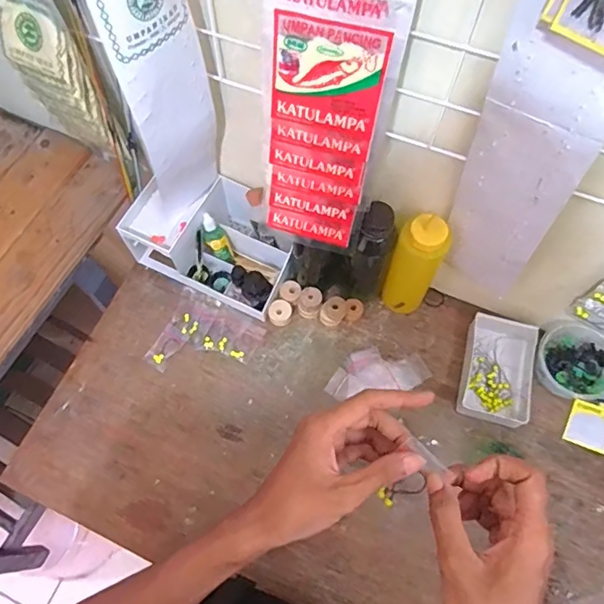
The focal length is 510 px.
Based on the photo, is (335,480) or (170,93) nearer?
(335,480)

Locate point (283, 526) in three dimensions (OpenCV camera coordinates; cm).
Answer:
(-1.3, 15.4, 34.9)

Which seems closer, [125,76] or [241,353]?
[125,76]

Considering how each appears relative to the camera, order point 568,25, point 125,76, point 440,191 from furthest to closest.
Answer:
point 440,191 > point 125,76 > point 568,25

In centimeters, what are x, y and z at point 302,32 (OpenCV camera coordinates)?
(0.0, -22.3, 42.9)

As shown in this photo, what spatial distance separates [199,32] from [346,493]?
452mm

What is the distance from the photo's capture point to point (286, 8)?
16.48 inches

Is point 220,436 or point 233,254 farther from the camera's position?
point 233,254

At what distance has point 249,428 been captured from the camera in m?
0.691

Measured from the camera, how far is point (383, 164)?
58.8cm

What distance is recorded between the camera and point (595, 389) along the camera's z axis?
670 millimetres

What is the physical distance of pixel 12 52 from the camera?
0.590 m

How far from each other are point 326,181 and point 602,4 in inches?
11.44

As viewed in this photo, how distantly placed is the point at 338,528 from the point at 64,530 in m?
0.729

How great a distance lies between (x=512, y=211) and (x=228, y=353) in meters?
0.411

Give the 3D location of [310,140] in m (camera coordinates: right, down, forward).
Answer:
(0.008, -0.160, 0.510)

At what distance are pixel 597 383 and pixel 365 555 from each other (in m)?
0.366

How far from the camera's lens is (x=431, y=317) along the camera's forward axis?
0.754 meters

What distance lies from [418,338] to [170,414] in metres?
0.366

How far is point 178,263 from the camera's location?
0.729 metres

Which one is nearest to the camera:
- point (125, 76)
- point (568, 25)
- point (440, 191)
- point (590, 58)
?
point (568, 25)

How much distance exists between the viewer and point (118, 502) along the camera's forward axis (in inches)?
25.26

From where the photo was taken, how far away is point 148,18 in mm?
435
